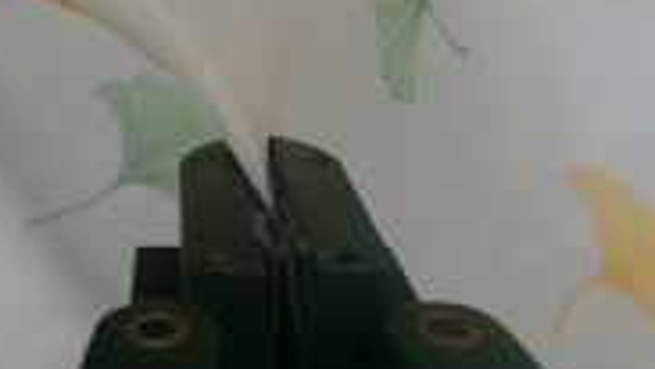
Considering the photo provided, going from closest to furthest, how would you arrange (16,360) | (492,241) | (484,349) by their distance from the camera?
(484,349) < (16,360) < (492,241)

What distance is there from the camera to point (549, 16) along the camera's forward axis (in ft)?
0.82

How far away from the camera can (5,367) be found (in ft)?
0.63

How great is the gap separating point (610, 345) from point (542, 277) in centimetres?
2.3

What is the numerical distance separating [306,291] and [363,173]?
14.5 cm

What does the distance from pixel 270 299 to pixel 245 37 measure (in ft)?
0.54

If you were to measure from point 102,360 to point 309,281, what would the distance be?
23mm

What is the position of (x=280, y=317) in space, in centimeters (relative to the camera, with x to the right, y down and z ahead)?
(-0.5, 1.4, 8.4)

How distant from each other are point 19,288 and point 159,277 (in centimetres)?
13.2

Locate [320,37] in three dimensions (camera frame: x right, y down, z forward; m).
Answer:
(-0.003, -0.045, 0.239)

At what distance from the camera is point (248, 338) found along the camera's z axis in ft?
0.26

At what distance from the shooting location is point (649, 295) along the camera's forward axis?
21.9 cm

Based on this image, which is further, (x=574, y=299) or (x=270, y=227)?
(x=574, y=299)

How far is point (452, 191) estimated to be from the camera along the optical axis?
224 millimetres

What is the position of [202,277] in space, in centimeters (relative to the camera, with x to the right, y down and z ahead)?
(-1.3, 1.0, 8.0)

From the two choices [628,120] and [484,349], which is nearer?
[484,349]

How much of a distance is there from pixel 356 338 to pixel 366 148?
0.15 m

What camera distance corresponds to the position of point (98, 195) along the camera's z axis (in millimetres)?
213

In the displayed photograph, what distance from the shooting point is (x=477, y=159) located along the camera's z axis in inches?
9.02

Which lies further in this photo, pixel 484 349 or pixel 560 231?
pixel 560 231

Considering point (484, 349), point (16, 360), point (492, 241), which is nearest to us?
point (484, 349)

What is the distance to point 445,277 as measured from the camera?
21.4 centimetres

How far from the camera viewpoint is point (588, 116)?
238 mm
